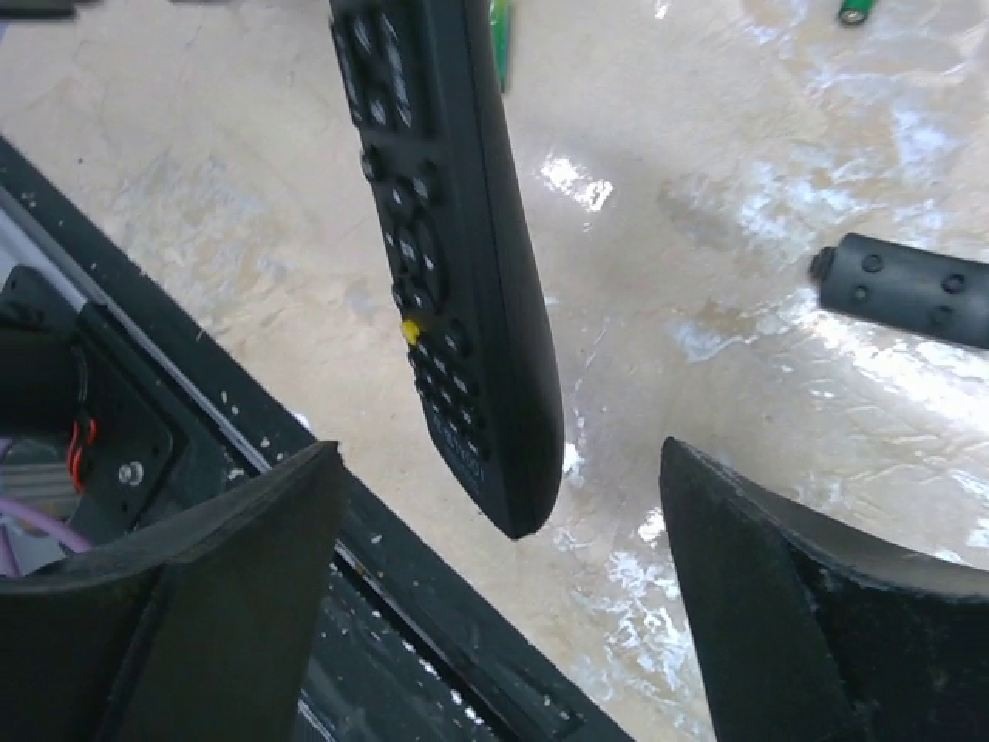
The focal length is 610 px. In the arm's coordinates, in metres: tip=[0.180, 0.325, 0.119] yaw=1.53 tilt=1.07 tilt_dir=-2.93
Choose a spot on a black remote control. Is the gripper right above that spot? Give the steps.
Black remote control: at (418, 57)
Spot straight below the gripper: (501, 453)
Error right in the image ≈ 0.020 m, after correcting for the viewing angle (in raw pixels, the point is left of the landing spot)
Error up in the image ≈ 0.054 m
Image right, in the arm's axes = (cos(yaw), sin(yaw)) = (cos(1.53), sin(1.53)) = (0.041, 0.999)
Image up, in the arm's axes = (-sin(yaw), cos(yaw)) = (-0.999, 0.041)
Move = error right * image right + error up * image up = 0.020 * (0.041, 0.999) + 0.054 * (-0.999, 0.041) = (-0.053, 0.022) m
Target = tip + move = (0.180, 0.325) + (-0.053, 0.022) = (0.127, 0.347) m
Distance to move = sqrt((-0.053)^2 + 0.022^2) = 0.057 m
Lined up (within 0.02 m)? 0.057 >= 0.02, so no
